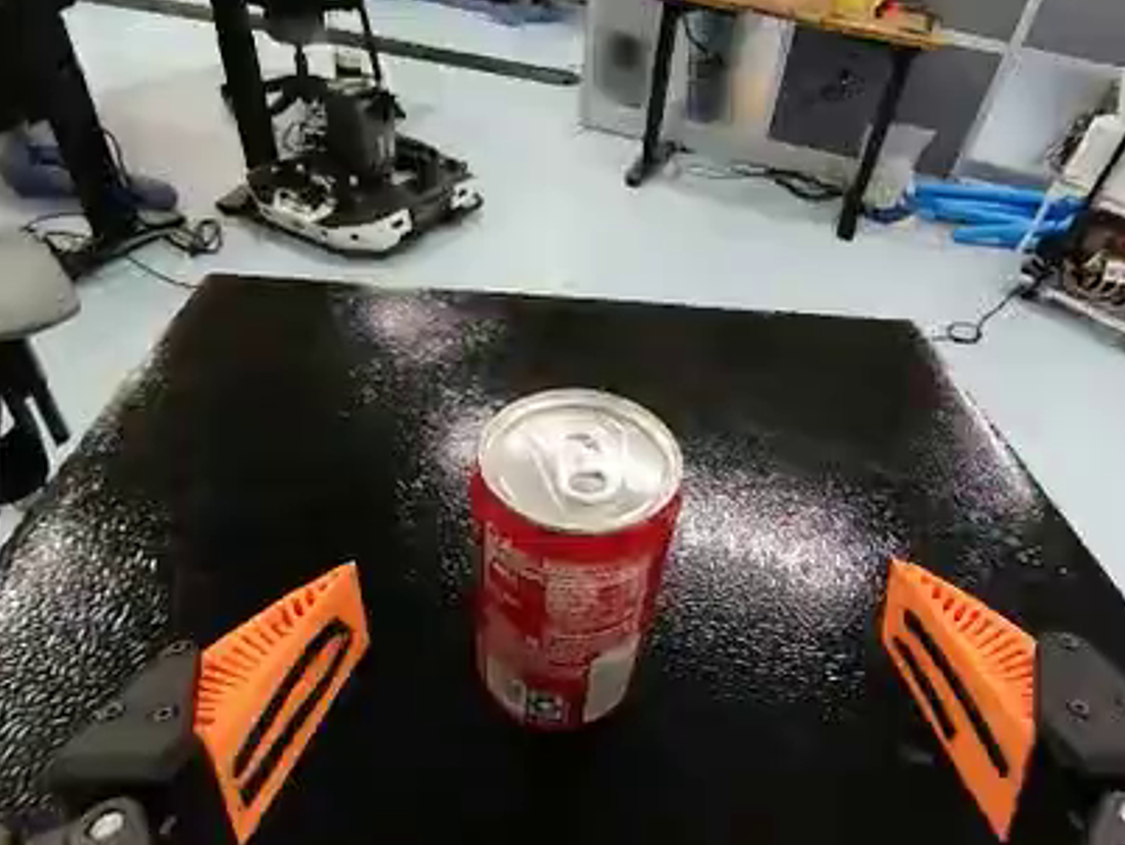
Of the two, the red soda can and the mini fridge, which one is farther back? The mini fridge.
how far apart the mini fridge and the red soda can 0.227 meters.
Looking at the picture, what's the actual width of the red soda can? 0.050 meters.
